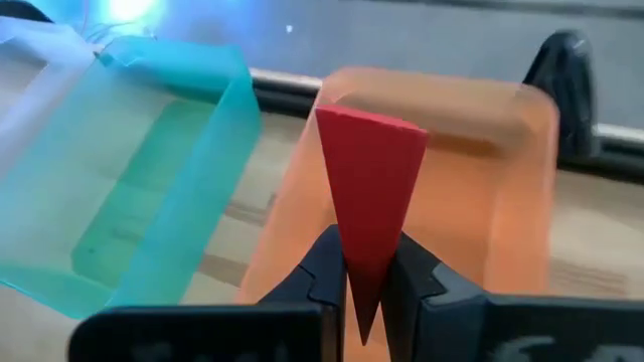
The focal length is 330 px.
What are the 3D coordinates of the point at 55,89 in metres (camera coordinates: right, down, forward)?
(-0.242, -0.082, 0.286)

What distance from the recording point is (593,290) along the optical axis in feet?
0.617

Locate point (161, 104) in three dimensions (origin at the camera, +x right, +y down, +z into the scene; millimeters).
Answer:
(-160, -75, 310)

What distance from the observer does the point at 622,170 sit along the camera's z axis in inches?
8.08

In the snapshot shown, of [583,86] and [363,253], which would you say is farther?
[583,86]

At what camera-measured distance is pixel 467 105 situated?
19.4 cm

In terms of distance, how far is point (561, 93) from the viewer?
0.214 meters

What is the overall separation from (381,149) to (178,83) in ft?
0.928

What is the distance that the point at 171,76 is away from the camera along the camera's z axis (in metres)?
0.287

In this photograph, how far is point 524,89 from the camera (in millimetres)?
172

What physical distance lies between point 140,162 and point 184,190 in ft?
0.401

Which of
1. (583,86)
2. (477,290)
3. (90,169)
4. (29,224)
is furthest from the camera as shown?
(90,169)

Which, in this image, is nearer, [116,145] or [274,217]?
[274,217]

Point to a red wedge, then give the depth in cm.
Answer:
(371, 191), 7.0 cm

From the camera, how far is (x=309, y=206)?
0.211m

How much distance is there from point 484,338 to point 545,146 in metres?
0.158

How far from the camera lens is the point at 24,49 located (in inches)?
13.06

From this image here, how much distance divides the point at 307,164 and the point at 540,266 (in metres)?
0.127
